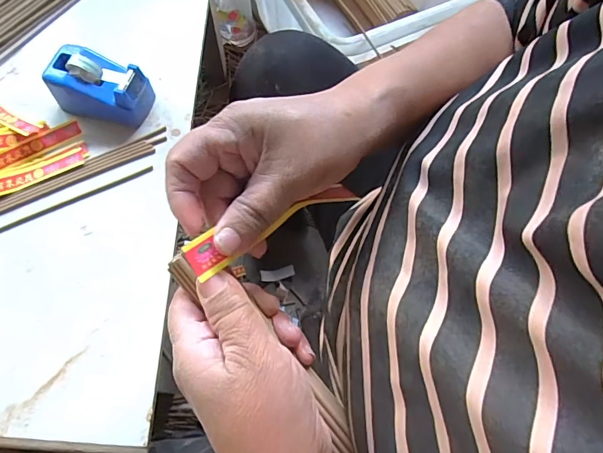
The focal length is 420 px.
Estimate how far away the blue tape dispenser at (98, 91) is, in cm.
44.4
